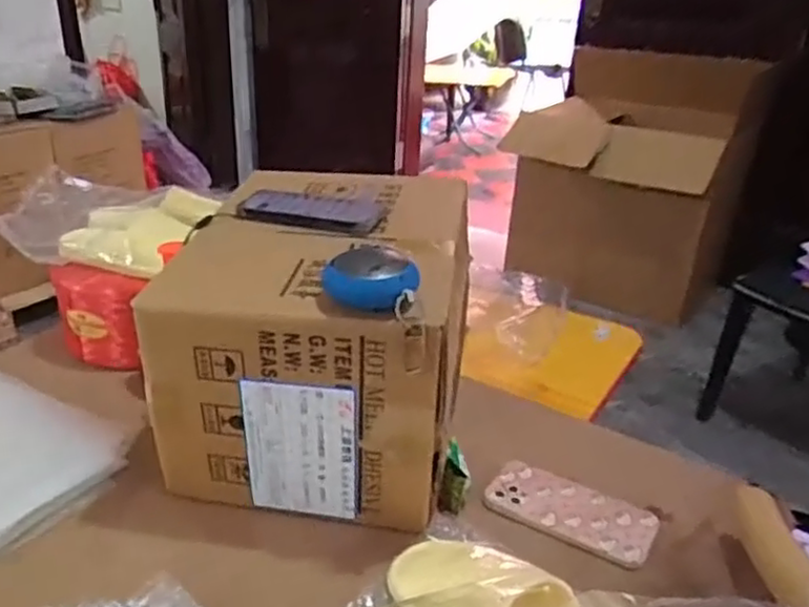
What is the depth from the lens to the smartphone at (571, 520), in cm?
74.1
